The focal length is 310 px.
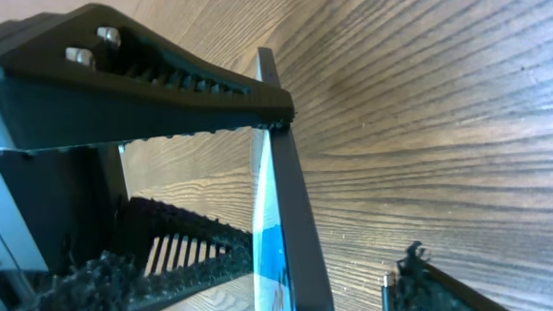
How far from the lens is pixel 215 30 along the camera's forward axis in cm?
37.8

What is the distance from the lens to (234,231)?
15.6 cm

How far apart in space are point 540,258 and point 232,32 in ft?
1.059

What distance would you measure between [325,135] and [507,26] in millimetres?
132

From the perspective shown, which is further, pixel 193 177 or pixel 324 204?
pixel 193 177

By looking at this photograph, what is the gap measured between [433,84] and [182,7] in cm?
39.2

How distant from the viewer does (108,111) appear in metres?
0.075

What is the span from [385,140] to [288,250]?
6.49 inches

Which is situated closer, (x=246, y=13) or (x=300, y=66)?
(x=300, y=66)

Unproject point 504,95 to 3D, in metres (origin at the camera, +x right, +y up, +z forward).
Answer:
(0.112, 0.029, 0.154)

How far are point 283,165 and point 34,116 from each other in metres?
0.061

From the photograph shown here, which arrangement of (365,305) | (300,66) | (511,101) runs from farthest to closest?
(300,66), (365,305), (511,101)

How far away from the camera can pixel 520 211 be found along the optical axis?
0.154 m

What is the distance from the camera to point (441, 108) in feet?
0.586

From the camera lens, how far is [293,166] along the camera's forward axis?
86mm

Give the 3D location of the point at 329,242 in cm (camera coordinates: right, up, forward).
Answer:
(4.4, -7.3, 25.9)

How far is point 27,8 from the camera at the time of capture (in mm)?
579

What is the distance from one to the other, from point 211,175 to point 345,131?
0.801 ft

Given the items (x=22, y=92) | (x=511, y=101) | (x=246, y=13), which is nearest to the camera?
(x=22, y=92)

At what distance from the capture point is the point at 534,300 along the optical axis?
15.3 cm

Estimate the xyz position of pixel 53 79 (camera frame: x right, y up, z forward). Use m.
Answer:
(-0.049, 0.017, 0.066)

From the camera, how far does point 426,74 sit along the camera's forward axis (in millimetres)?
183

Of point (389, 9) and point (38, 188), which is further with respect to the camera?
point (389, 9)
